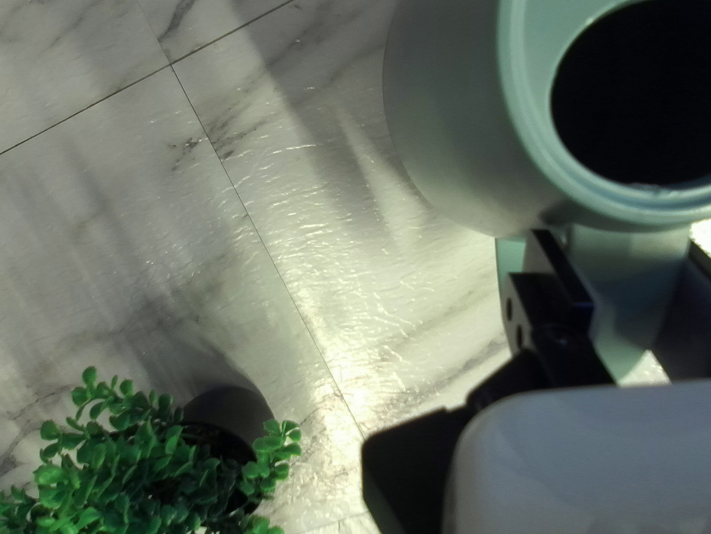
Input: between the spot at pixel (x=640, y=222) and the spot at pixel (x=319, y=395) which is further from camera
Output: spot at pixel (x=319, y=395)
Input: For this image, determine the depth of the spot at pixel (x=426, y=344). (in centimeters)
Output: 32.1
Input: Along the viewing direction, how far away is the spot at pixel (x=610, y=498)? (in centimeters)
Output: 6.0
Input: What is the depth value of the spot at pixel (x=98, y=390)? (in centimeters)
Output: 23.7
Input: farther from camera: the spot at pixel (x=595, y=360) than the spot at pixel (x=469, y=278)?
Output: No
